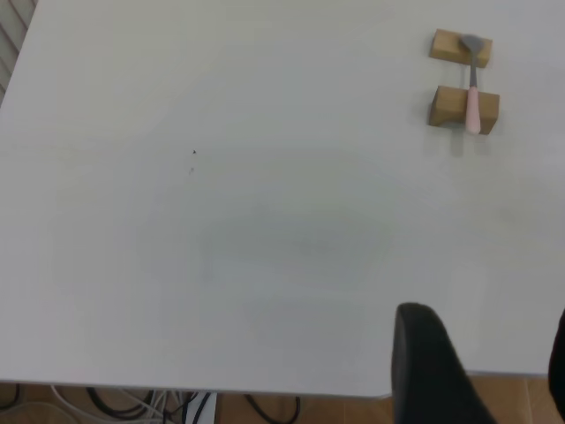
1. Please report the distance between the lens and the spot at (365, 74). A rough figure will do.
58 cm
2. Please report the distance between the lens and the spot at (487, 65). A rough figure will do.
59 cm
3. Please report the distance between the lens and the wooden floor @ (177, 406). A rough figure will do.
118 cm
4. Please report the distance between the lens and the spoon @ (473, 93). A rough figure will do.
53 cm
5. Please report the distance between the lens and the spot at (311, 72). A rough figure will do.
58 cm
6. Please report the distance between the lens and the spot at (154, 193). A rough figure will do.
52 cm
